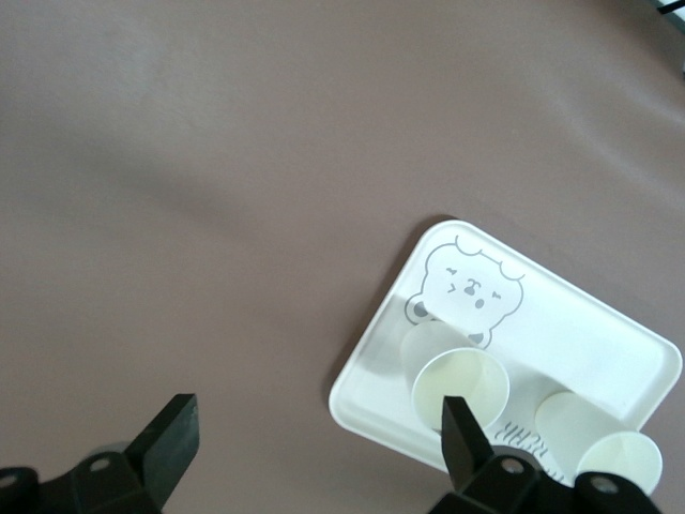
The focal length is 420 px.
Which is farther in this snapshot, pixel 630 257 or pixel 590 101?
pixel 630 257

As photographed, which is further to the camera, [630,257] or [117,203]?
[630,257]

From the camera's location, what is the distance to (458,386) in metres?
0.352

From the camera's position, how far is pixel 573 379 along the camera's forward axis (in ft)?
1.361

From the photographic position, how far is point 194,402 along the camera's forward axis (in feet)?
0.485

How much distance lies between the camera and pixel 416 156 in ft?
1.162

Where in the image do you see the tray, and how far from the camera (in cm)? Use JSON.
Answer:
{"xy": [579, 332], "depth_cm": 40.3}

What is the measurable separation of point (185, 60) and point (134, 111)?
0.057 m

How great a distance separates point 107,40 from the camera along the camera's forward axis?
31.4 cm

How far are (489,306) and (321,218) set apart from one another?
0.581ft

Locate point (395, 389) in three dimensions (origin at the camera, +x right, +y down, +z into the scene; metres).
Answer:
(0.047, 0.122, 0.396)

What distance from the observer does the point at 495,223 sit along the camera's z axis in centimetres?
37.4

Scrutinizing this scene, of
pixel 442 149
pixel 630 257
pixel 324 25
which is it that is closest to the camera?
pixel 324 25

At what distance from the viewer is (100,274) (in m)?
0.351

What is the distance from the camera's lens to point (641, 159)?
1.223ft

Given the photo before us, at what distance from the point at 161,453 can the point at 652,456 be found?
40.9 cm

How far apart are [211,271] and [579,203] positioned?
1.104ft

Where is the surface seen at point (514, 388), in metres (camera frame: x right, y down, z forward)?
(0.167, 0.126, 0.411)
